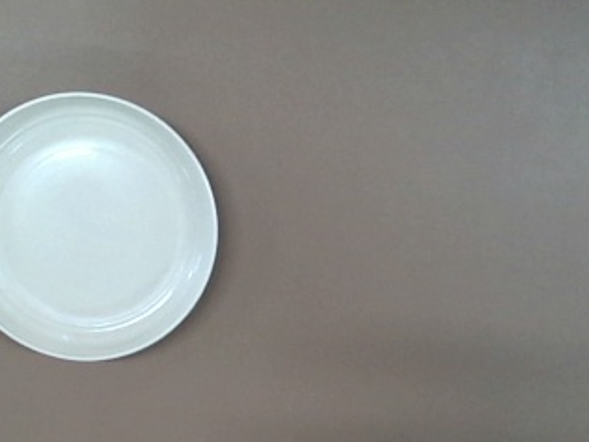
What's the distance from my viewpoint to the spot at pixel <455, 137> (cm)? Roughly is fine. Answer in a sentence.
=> The distance from the camera to the spot at pixel <455, 137> is 58 centimeters.
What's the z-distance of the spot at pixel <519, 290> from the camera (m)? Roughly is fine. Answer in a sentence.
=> The depth of the spot at pixel <519, 290> is 0.60 meters.
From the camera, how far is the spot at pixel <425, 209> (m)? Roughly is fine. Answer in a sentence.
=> Seen from the camera, the spot at pixel <425, 209> lies at a depth of 0.58 meters.
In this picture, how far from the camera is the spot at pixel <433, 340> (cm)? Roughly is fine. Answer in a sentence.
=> From where the picture was taken, the spot at pixel <433, 340> is about 59 centimeters away.
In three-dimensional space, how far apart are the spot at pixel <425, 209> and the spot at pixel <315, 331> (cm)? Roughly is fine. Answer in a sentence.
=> The straight-line distance between the spot at pixel <425, 209> and the spot at pixel <315, 331> is 13 centimeters.
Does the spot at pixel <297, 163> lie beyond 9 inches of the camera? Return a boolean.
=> True
